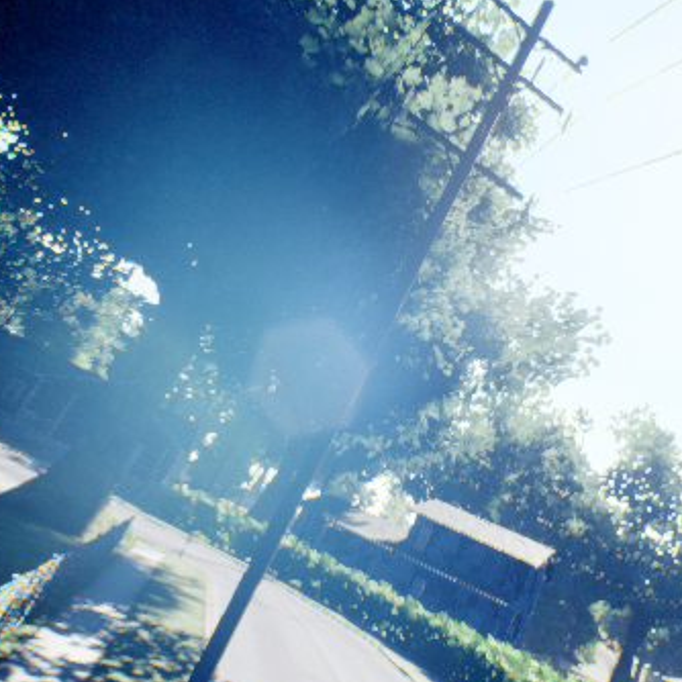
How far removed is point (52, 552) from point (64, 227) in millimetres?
9058

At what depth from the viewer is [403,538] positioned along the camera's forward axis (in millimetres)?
56870

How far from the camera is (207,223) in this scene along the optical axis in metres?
22.1

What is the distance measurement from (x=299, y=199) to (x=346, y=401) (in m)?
13.3

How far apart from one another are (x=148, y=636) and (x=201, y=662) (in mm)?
9032

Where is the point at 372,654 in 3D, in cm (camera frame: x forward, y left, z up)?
(2831, -156, -1327)

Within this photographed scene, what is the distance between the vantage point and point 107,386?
5103 centimetres

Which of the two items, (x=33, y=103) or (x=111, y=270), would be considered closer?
(x=33, y=103)

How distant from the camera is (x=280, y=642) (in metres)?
21.8

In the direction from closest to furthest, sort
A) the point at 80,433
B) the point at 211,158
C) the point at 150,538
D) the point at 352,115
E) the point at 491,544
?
the point at 352,115, the point at 211,158, the point at 150,538, the point at 491,544, the point at 80,433

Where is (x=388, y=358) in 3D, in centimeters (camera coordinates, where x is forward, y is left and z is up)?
(2331, -186, -57)

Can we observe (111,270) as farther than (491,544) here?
No

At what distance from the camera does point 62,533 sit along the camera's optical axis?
22.8 m

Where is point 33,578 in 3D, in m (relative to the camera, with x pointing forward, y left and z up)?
(11.11, 4.69, -3.69)

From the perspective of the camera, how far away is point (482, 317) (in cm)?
2804

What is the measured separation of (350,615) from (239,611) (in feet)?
108

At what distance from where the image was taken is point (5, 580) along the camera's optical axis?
48.8 ft

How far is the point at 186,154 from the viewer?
21.1 m

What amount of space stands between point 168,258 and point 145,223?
282cm

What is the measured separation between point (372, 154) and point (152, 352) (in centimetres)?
1173

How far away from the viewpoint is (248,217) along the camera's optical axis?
22.1 m

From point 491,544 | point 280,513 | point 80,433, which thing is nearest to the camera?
point 280,513

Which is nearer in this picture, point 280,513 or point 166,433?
point 280,513
